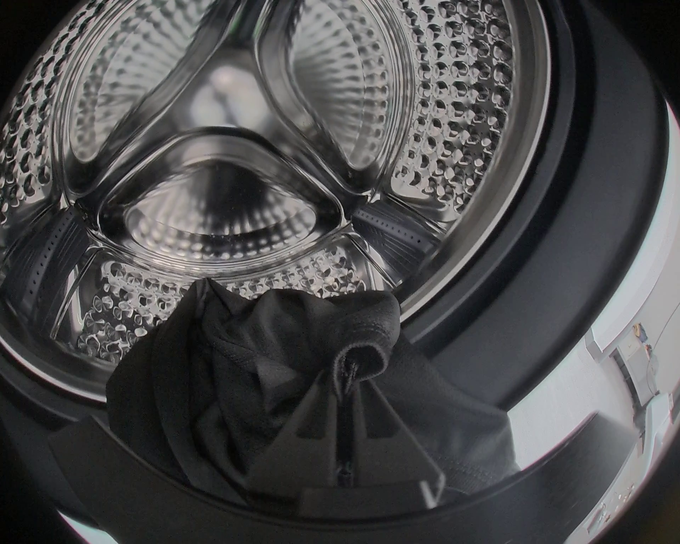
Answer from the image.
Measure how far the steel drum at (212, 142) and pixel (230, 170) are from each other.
roughly 0.041 metres
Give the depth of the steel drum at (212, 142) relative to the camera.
roughly 0.147 metres
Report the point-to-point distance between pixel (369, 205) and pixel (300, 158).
roughly 0.130 metres
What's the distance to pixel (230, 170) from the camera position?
roughly 0.185 metres
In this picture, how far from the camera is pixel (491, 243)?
roughly 0.087 metres
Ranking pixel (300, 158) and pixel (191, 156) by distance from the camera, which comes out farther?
pixel (300, 158)
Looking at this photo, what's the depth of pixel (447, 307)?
roughly 0.098 metres
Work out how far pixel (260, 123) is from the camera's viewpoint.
roughly 0.157 metres
